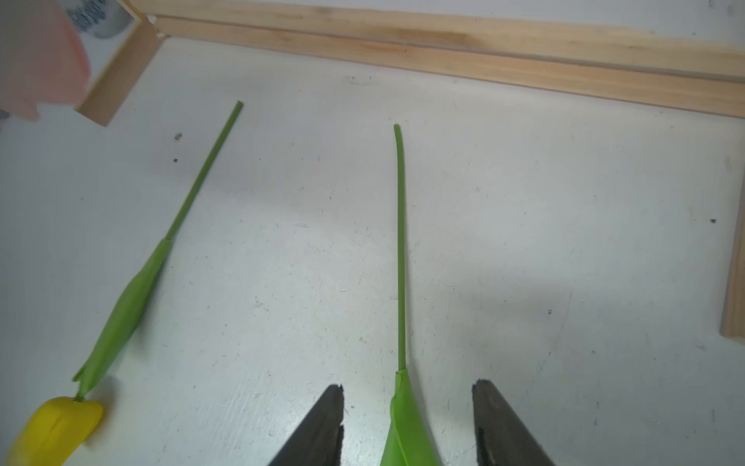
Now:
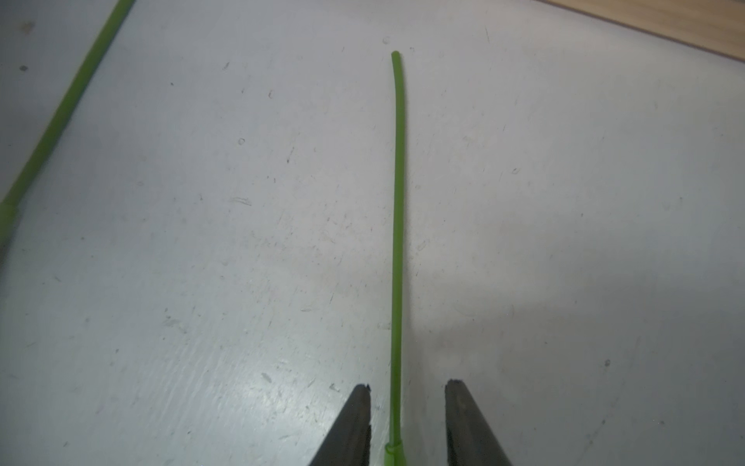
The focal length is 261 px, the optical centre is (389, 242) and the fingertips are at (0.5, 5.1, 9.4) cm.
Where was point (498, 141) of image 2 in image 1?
[465, 172]
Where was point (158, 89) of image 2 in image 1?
[252, 162]
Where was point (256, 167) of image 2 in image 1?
[311, 203]
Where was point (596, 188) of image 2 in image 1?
[534, 194]
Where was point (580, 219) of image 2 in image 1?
[524, 216]
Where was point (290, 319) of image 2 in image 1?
[333, 297]
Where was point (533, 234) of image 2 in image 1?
[492, 229]
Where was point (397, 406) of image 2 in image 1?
[403, 349]
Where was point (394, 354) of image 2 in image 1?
[400, 316]
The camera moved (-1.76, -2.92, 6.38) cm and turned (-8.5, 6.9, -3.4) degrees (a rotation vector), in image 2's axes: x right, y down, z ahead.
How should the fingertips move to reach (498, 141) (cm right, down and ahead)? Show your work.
In image 1: (465, 172)
Lens distortion: small
Without the rotation = (465, 172) rotated by (8.5, -6.9, 3.4) degrees = (440, 135)
Parallax in x = 440 - 498 = -58 px
Pixels from centre = 440 - 389 = 51 px
Depth = (focal length * move right - pixels from centre * move ahead) / parallax = (261 * (-1.76) - 51 * 6.38) / (-58) = (-459.36 - 325.38) / (-58) = -784.74 / (-58) = 13.5 cm
Right of the camera: about 5.6 cm
Down from the camera: about -4.9 cm
From the fingertips = (right, down, depth) - fingertips = (5.6, -4.9, 13.5) - (0.5, 5.1, 9.4) = (5.1, -10.0, 4.1) cm
Between the fingers? no
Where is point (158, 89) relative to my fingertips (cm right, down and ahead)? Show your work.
In image 1: (252, 162)
Lens distortion: small
Without the rotation = (252, 162) rotated by (8.5, -6.9, 3.4) degrees = (205, 98)
Parallax in x = 205 - 158 = 47 px
Pixels from centre = 205 - 389 = -184 px
Depth = (focal length * move right - pixels from centre * move ahead) / parallax = (261 * (-1.76) - (-184) * 6.38) / 47 = (-459.36 - (-1173.92)) / 47 = 714.56 / 47 = 15.2 cm
Right of the camera: about -13.6 cm
Down from the camera: about -8.4 cm
From the fingertips = (right, down, depth) - fingertips = (-13.6, -8.4, 15.2) - (0.5, 5.1, 9.4) = (-14.1, -13.5, 5.8) cm
Between the fingers? no
